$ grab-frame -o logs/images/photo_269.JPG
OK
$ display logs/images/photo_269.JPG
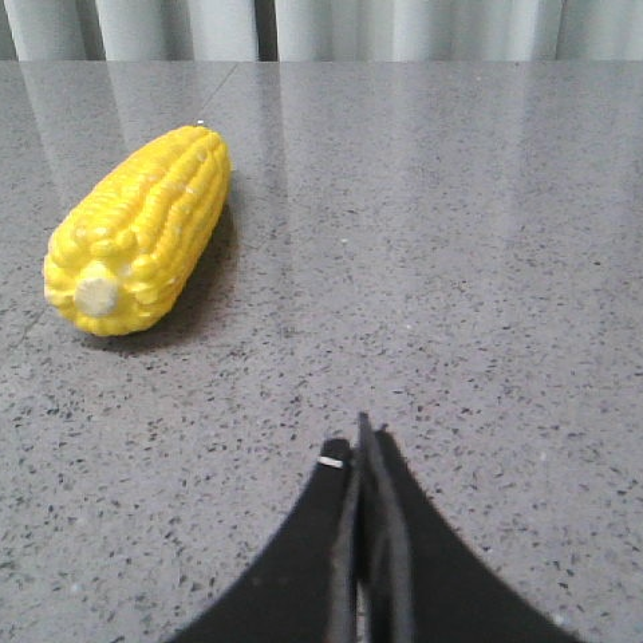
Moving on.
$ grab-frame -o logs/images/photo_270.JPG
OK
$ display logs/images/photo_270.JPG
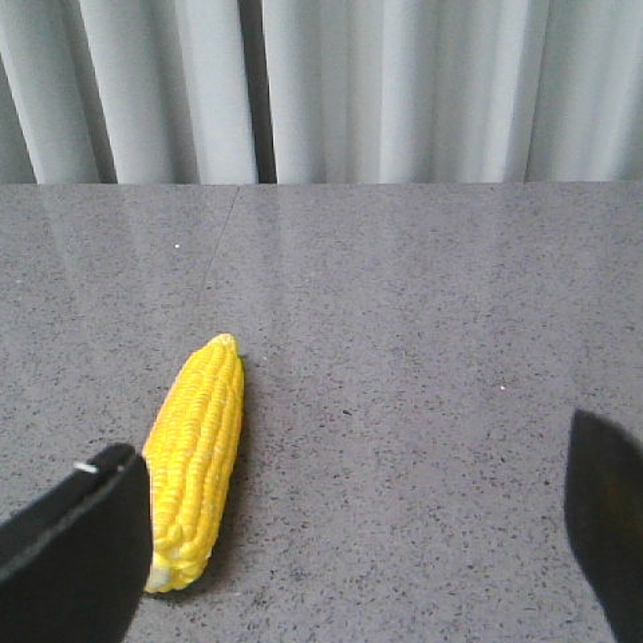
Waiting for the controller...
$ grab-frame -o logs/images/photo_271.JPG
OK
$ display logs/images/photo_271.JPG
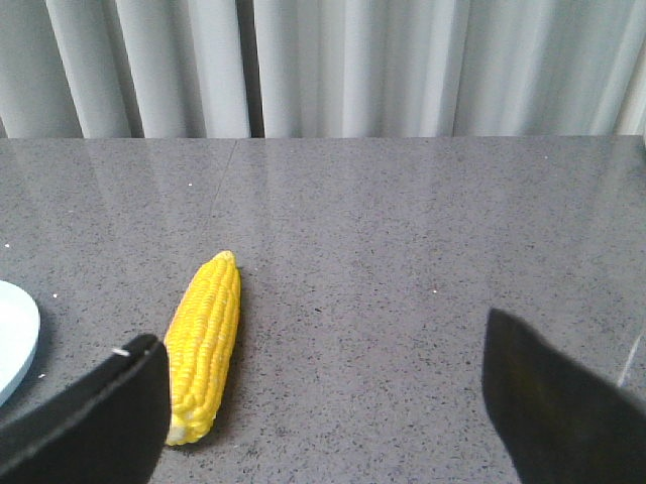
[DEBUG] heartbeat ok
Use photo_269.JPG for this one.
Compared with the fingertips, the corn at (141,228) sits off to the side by 3.1 in to the left.
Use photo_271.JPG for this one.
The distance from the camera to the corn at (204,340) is 13.1 in.
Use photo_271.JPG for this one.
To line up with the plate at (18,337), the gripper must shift left.
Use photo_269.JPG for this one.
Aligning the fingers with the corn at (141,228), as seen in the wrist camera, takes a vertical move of 0.6 in up.
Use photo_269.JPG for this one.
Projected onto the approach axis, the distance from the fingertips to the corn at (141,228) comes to 5.1 in.
